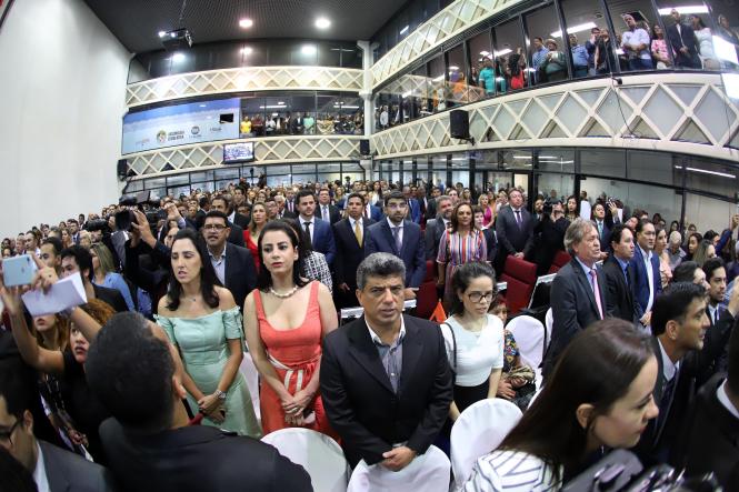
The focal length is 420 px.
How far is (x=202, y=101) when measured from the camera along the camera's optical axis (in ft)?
50.1

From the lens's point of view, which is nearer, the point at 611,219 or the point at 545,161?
the point at 611,219

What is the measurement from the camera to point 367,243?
4.01 meters

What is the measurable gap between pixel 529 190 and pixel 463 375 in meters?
6.54

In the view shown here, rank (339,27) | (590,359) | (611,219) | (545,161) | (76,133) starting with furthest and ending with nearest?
1. (339,27)
2. (76,133)
3. (545,161)
4. (611,219)
5. (590,359)

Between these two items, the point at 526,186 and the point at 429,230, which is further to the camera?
the point at 526,186

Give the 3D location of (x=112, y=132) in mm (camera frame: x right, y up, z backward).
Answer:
(-8882, 3922, -14594)

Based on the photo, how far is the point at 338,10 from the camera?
13.2m

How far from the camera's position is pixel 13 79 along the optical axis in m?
8.42

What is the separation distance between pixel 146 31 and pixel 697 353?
17100 millimetres

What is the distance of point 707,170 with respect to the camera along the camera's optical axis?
4.94 m

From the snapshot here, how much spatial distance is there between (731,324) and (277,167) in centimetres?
1491

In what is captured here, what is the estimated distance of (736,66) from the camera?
442 cm

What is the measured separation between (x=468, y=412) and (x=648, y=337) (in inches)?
40.4

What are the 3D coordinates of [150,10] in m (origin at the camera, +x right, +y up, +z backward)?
(-6.61, 7.12, -12.74)

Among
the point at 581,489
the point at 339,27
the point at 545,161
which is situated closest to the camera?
the point at 581,489

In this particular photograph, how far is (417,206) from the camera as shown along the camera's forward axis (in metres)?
7.97

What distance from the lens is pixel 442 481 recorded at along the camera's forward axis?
178 cm

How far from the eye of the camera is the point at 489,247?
4766 mm

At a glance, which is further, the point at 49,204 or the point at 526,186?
the point at 49,204

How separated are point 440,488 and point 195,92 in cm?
1633

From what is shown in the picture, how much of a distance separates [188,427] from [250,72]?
16190 millimetres

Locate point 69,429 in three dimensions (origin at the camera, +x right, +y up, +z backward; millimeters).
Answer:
(-1093, -668, -1536)
